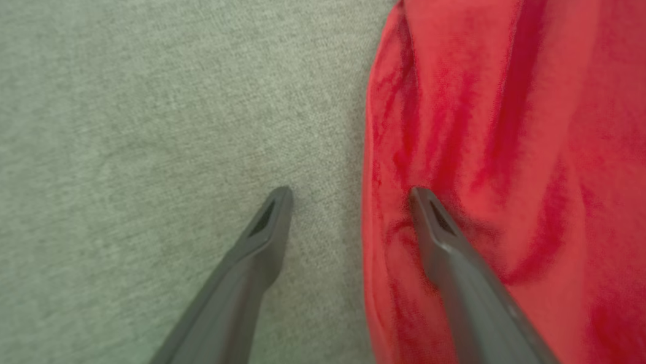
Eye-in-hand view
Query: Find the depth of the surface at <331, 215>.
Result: Approximately 9.7 centimeters
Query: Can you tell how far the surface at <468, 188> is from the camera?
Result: Approximately 9.4 centimeters
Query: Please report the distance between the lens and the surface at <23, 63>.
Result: Approximately 10.5 centimeters
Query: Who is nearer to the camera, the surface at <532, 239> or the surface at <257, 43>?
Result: The surface at <532, 239>
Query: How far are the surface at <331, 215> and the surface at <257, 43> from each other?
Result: Approximately 7.0 centimeters
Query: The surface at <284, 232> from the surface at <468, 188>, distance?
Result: Approximately 6.0 centimeters
